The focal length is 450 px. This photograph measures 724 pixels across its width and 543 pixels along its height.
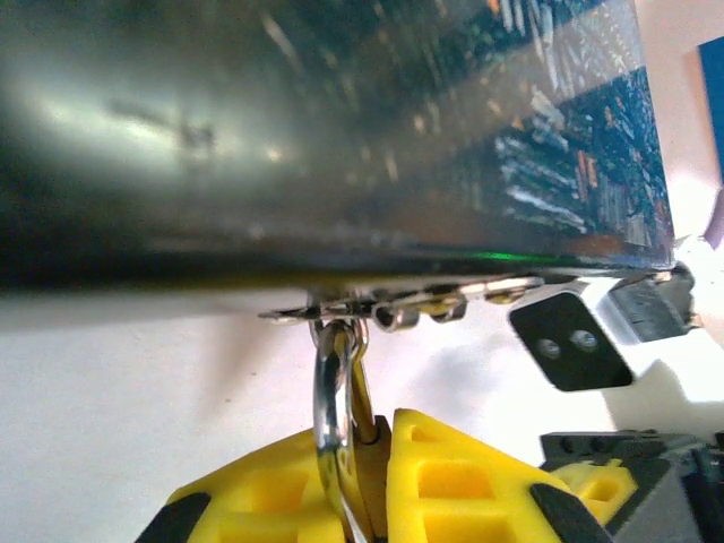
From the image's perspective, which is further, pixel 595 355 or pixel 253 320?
pixel 595 355

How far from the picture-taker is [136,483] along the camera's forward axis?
9.5cm

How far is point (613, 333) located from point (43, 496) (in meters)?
0.167

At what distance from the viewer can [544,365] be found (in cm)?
18.4

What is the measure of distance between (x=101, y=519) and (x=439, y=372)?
14.3 centimetres

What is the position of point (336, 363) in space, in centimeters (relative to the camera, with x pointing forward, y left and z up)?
(6.8, 0.4, -1.4)

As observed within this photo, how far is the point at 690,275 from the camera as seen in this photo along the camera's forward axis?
156mm

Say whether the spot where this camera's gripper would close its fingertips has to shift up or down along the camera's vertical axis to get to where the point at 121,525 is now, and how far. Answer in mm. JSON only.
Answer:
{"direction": "down", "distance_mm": 18}

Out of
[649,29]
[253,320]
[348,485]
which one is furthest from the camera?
[649,29]

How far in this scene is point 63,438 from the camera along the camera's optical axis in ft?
0.282

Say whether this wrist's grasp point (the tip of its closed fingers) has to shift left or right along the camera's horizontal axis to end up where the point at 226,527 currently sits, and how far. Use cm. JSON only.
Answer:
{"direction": "left", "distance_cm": 1.9}

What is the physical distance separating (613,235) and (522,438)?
8.54 inches

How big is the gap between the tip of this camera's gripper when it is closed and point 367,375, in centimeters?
6.8

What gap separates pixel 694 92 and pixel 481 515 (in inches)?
25.97

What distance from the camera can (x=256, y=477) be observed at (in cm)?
6.7

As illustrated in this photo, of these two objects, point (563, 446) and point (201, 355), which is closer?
point (201, 355)

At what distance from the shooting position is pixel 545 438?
0.636 ft

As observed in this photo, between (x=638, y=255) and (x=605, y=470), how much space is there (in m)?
0.077

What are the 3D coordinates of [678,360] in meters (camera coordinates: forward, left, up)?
(0.152, -0.109, -0.031)

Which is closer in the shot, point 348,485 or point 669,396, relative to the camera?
point 348,485

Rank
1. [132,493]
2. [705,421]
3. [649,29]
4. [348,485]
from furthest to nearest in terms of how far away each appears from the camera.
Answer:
1. [649,29]
2. [705,421]
3. [132,493]
4. [348,485]

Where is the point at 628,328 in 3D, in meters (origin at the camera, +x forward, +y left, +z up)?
(0.154, -0.093, -0.020)

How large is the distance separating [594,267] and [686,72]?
0.626 meters

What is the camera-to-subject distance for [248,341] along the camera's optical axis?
12.3 cm

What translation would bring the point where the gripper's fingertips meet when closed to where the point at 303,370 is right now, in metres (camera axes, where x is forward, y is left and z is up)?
(0.044, 0.020, 0.004)

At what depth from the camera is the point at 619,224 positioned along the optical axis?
0.091m

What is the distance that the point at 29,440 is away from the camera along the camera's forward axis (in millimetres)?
82
